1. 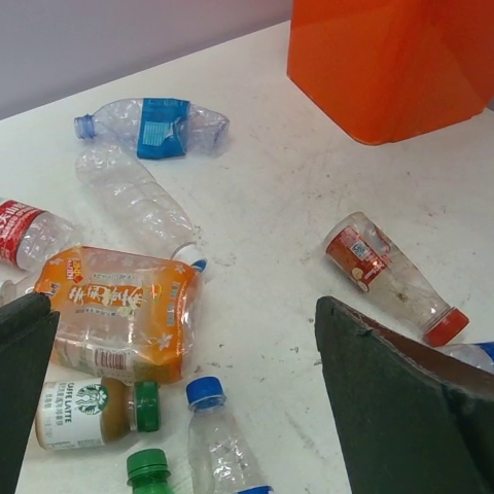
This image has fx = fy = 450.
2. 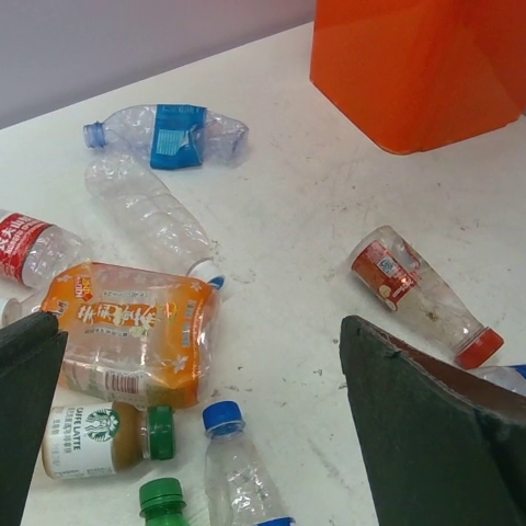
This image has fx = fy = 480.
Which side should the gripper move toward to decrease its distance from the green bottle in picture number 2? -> left
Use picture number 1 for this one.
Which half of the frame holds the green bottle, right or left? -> left
